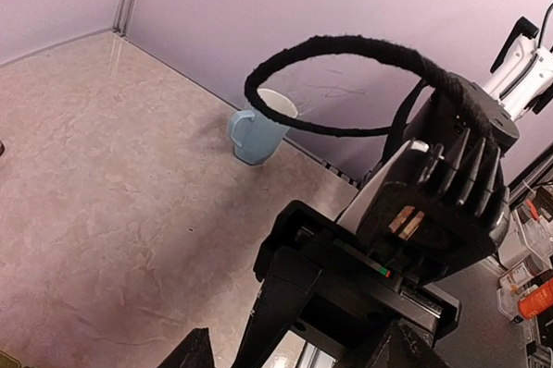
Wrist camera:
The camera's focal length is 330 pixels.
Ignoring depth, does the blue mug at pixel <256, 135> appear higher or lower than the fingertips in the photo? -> higher
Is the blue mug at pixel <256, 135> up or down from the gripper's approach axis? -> down
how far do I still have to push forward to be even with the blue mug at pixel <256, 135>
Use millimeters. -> 417mm
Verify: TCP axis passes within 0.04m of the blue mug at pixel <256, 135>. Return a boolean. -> false
